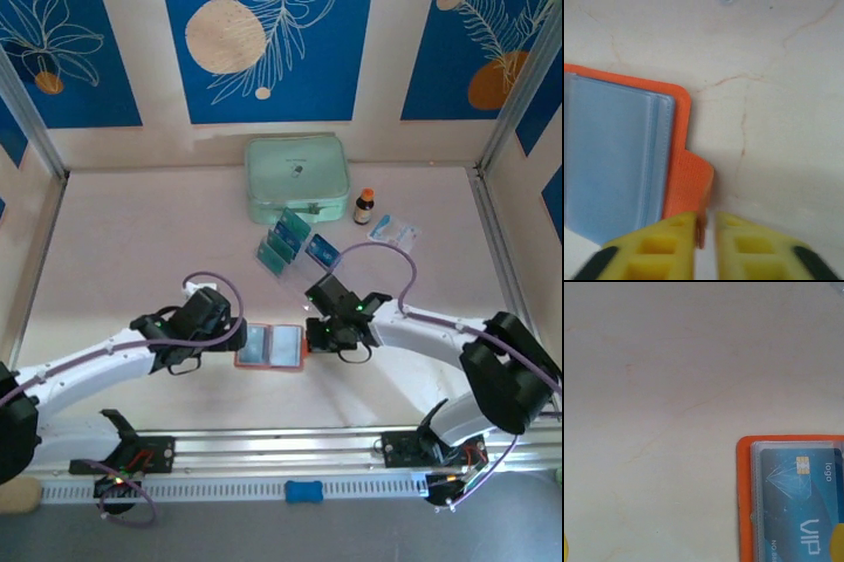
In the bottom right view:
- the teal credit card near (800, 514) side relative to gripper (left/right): right
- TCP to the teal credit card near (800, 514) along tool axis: 6 cm
